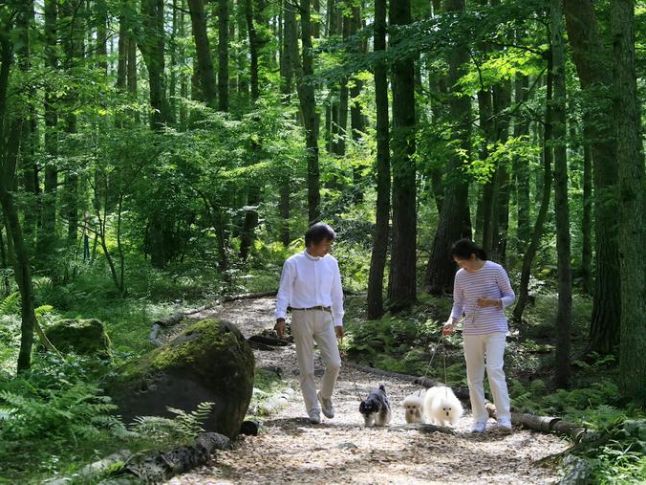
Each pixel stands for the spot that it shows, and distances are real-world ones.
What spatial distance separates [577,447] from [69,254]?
14.7m

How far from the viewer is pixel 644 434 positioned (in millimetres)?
5228

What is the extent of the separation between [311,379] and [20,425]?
10.9 ft

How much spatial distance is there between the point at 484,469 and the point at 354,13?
88.9ft

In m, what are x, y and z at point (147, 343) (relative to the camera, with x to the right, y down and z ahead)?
(-3.04, 1.75, 12.06)

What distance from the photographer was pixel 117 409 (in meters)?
5.89

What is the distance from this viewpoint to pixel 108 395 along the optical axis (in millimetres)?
6034

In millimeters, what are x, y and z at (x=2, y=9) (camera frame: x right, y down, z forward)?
(-2992, -2176, 6487)

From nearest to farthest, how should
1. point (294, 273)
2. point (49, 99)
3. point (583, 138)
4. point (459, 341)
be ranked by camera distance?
1. point (294, 273)
2. point (583, 138)
3. point (49, 99)
4. point (459, 341)

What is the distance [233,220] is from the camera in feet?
82.1

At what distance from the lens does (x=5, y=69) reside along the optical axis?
6.67m

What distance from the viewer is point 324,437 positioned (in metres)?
6.82

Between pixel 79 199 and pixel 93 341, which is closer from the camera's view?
pixel 93 341

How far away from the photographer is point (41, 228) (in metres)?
18.2

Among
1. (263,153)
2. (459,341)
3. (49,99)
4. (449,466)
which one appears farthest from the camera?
(263,153)

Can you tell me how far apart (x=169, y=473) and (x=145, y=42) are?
5291 mm

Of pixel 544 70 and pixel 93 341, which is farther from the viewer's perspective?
pixel 544 70

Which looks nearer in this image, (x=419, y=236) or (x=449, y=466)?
(x=449, y=466)

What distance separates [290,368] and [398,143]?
5.11 m

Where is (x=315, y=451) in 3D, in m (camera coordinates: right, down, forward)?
(-0.06, 1.83, 6.14)

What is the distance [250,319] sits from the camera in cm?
1679

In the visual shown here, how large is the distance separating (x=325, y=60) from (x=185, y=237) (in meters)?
9.03

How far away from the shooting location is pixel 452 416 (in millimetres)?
7905
